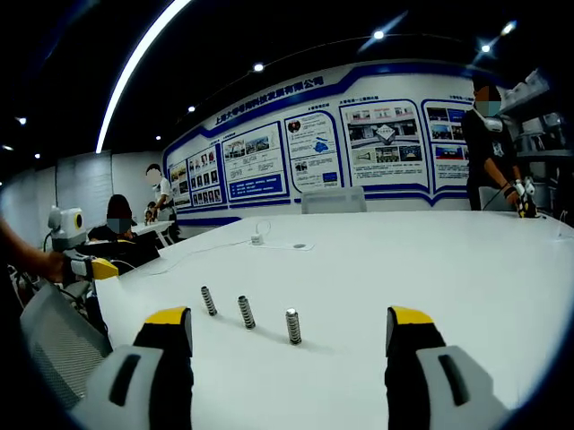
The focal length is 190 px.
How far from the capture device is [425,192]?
1737 mm

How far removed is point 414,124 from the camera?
1583mm

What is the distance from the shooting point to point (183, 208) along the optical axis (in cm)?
388.8

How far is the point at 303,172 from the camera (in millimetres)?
2383

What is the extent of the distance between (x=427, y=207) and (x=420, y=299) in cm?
206.3

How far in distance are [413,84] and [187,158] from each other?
4.169 meters

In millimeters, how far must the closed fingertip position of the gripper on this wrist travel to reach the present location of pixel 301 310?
195

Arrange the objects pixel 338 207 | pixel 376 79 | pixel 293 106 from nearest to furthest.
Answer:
1. pixel 338 207
2. pixel 376 79
3. pixel 293 106

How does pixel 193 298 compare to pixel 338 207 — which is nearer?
pixel 193 298

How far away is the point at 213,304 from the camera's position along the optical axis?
0.304 meters

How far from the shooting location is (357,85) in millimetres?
1757

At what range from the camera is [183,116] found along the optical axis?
122.89 inches

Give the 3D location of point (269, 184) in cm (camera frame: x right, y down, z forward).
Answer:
(-30.1, -54.3, 266.2)

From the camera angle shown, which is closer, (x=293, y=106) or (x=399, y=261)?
(x=399, y=261)

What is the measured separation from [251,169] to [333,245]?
2.424 metres

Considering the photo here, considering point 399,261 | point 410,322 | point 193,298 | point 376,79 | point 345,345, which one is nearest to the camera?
point 410,322

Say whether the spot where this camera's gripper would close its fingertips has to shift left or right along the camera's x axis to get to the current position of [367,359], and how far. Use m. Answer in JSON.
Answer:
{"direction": "right", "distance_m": 0.089}

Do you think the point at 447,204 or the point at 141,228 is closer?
the point at 447,204

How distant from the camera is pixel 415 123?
157.4 centimetres

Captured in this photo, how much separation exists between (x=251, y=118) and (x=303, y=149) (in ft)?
3.362

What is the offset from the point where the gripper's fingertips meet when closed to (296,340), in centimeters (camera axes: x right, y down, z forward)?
(0.4, 9.9, 9.3)

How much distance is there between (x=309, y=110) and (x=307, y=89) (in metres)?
0.340

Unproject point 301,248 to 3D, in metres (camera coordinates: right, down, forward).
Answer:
(0.036, 0.087, 0.605)

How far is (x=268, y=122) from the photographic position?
2.422 metres

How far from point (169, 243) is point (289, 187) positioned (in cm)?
185.9

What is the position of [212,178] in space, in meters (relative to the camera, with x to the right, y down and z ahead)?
(-1.435, -0.791, 3.185)

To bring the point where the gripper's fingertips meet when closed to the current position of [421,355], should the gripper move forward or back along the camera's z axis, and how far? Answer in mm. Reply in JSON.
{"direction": "back", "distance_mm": 76}
